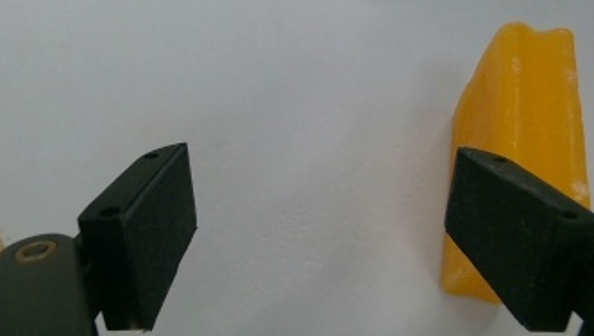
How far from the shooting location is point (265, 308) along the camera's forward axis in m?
0.174

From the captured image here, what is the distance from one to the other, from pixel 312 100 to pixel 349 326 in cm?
12.7

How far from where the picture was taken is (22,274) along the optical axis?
0.212 feet

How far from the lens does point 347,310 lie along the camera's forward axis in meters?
0.174

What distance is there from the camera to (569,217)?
7.4 cm

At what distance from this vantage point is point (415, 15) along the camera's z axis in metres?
0.265

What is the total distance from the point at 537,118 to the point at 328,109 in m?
0.110

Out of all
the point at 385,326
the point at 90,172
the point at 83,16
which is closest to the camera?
the point at 385,326

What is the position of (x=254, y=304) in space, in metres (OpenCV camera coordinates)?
(-0.019, 0.062, 0.175)

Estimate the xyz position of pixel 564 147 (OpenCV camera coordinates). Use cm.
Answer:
(9.8, -0.7, 14.1)

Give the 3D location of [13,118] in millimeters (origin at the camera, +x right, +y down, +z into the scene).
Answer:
(-166, -29, 226)

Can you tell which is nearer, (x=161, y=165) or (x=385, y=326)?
(x=161, y=165)

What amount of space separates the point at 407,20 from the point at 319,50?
0.214 ft

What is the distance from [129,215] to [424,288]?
0.483 feet

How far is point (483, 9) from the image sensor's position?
26.6 cm

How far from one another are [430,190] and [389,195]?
0.073 ft

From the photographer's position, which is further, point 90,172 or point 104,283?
point 90,172

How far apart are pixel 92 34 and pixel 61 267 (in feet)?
0.781

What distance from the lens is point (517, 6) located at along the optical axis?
0.877ft

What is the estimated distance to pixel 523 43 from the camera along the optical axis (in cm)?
16.4

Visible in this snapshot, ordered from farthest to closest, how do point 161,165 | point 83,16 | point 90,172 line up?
point 83,16 > point 90,172 > point 161,165

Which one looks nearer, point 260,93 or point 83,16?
point 260,93

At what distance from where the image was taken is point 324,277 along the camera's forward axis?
18.1 cm
